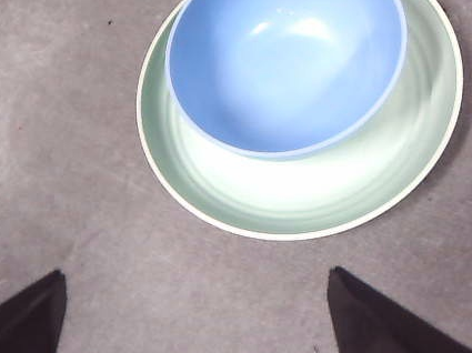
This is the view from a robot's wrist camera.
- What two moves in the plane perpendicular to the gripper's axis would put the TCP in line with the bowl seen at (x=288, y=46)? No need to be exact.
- 0.06 m to the right, then 0.02 m up
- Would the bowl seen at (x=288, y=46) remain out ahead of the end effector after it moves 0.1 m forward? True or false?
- True
